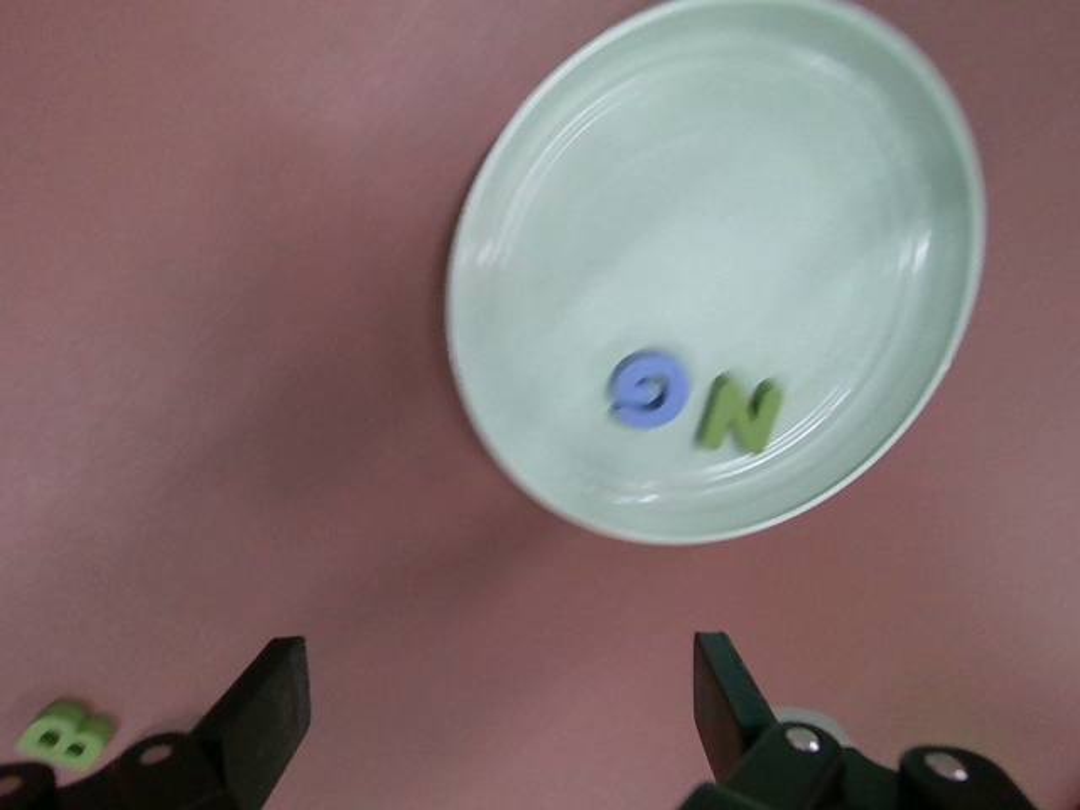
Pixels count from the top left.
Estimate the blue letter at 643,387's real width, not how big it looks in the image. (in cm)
3.2 cm wide.
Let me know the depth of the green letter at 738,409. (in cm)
It's about 27.0 cm away.
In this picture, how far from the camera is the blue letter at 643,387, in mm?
Estimated at 262 mm.
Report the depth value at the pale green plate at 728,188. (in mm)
The pale green plate at 728,188 sits about 239 mm away.
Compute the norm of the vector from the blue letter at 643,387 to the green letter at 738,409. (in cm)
They're about 4.2 cm apart.
